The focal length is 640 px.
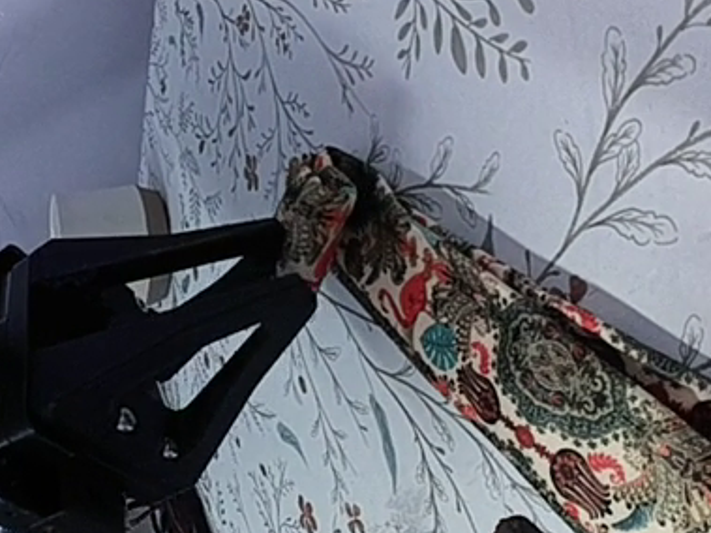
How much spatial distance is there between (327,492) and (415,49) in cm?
17.8

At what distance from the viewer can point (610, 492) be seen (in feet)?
0.395

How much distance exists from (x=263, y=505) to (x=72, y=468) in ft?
0.603

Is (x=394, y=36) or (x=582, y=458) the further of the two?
(x=394, y=36)

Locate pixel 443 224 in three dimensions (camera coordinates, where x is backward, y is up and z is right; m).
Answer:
(-0.181, 0.012, 0.025)

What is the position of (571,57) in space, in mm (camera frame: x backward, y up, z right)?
(-135, 46, 50)

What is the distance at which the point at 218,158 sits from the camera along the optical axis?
34.1 centimetres

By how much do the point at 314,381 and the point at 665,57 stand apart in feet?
0.624

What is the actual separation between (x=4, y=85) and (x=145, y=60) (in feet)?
0.426

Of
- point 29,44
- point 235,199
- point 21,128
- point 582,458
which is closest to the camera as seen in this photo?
point 582,458

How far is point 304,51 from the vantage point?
24.3cm

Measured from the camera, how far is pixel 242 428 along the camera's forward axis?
34.4 cm

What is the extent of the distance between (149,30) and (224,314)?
17.31 inches

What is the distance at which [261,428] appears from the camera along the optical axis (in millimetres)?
320

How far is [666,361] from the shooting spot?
0.115m

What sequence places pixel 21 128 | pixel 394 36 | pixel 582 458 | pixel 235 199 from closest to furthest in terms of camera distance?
pixel 582 458 < pixel 394 36 < pixel 235 199 < pixel 21 128

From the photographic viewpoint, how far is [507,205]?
0.520 ft

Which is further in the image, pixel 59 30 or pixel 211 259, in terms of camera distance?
pixel 59 30

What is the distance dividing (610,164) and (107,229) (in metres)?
0.371

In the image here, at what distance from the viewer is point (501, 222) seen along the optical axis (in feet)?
0.527

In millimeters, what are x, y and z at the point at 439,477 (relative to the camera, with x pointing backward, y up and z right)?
(-191, -65, 27)

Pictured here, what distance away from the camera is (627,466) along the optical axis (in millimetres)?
117

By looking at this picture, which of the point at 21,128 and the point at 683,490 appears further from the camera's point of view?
the point at 21,128
